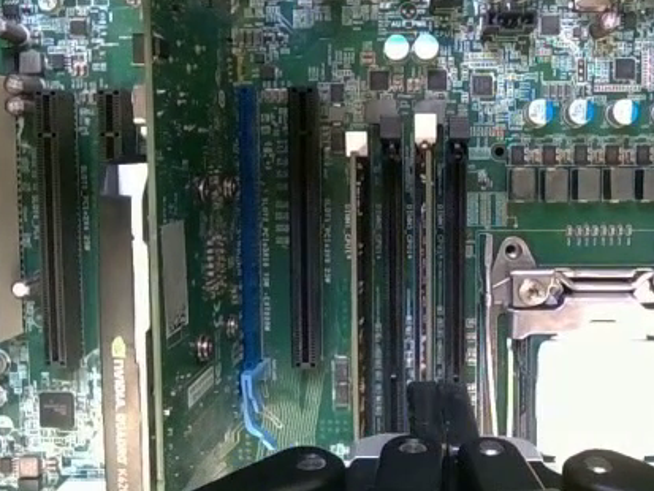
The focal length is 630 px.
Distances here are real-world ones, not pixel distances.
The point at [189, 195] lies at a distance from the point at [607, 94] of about 5 in.
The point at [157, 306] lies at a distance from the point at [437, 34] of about 5 in.
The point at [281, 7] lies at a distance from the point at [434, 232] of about 3 in.
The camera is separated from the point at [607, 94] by 7 in.
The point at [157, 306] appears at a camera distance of 6 in.
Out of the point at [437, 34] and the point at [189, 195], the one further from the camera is the point at [437, 34].
